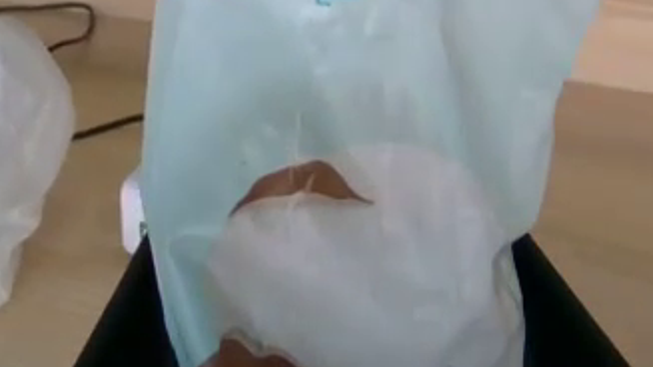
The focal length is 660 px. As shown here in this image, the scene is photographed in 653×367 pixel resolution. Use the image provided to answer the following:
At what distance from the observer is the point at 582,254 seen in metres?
0.478

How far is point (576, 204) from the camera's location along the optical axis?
1.723ft

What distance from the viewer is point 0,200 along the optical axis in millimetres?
384

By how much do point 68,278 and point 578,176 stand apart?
408 millimetres

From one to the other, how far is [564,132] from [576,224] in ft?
0.440

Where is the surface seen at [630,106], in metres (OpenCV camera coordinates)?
(0.294, -0.073, 0.660)

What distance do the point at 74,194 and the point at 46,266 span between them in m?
0.082

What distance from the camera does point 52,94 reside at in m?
0.430

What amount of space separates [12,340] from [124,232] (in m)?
0.095

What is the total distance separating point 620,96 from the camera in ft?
2.204

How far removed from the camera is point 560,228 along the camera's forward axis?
1.641 ft

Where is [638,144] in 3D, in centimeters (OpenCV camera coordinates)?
(27.8, -3.4, 60.8)

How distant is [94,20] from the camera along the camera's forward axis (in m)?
0.757

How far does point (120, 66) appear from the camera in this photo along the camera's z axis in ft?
2.219

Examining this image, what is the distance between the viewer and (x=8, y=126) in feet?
1.303

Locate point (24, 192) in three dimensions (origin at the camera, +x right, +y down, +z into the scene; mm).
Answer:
(-190, 6, 401)
